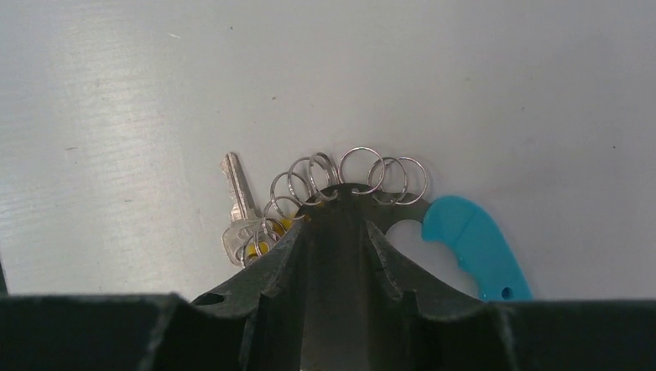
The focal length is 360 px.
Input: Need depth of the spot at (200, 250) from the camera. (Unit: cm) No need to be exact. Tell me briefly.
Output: 17 cm.
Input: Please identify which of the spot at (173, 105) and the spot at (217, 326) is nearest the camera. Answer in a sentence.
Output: The spot at (217, 326) is nearer.
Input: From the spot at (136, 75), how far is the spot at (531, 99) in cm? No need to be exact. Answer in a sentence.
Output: That's roughly 19 cm.
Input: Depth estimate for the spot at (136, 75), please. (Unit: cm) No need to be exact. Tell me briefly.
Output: Roughly 17 cm from the viewpoint.
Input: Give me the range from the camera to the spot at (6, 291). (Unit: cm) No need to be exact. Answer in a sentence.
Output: The spot at (6, 291) sits about 17 cm away.
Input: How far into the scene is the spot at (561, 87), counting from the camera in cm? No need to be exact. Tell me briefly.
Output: Roughly 18 cm.
